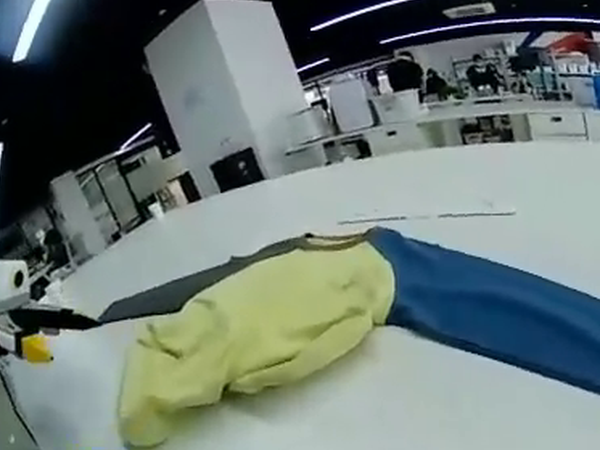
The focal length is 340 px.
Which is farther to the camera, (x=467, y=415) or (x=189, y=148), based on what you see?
(x=189, y=148)

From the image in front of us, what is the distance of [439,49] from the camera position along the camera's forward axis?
509.1cm

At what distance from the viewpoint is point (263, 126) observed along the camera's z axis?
289.9cm

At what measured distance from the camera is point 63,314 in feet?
1.25

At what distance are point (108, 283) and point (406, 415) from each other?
90.2cm

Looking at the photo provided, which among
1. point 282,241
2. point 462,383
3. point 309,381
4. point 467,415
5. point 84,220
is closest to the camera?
point 467,415

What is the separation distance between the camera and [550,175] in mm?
511

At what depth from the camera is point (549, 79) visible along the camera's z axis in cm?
387.4

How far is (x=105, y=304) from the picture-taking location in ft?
2.21

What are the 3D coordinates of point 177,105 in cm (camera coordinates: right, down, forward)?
(-119.8, -123.7, 309.3)

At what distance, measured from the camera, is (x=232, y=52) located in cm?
270.7

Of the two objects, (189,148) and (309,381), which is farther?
(189,148)

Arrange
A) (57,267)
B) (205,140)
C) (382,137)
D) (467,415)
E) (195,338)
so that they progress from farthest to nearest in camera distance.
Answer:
(57,267) > (205,140) > (382,137) > (195,338) > (467,415)

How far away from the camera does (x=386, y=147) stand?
7.713 ft

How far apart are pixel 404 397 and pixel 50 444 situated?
1.349 ft

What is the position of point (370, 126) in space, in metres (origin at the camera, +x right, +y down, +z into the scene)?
(0.498, -0.747, 2.412)

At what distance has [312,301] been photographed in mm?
344

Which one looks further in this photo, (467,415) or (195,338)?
(195,338)

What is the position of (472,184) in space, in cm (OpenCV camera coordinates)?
(31.5, -9.1, 58.0)

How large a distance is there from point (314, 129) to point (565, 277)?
253.7 cm

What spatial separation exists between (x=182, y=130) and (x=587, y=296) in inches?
135.60

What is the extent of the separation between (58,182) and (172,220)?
5348 millimetres

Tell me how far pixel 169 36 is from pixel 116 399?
341.2 cm
